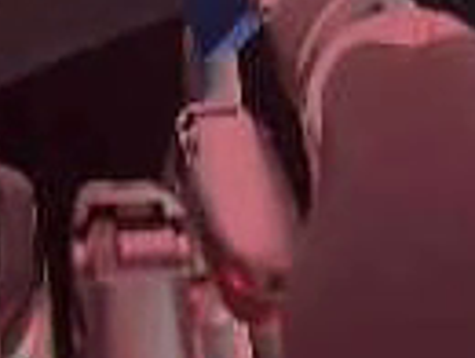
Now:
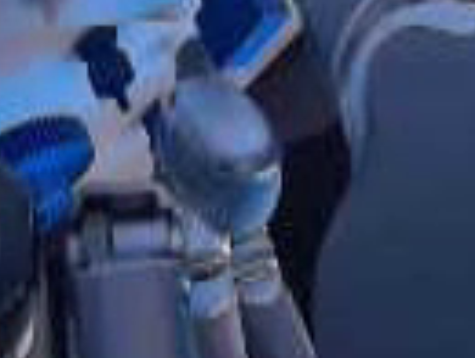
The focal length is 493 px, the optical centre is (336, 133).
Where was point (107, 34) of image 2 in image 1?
out of view
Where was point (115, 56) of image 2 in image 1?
out of view
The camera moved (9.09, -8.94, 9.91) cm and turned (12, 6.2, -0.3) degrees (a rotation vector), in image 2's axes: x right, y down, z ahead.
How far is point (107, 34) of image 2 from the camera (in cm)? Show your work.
Same point in image 1: out of view, so can't triangulate
Depth by eye ≈ 14.0 cm
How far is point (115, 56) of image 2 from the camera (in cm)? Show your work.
Same point in image 1: out of view, so can't triangulate
Depth by eye ≈ 13.9 cm
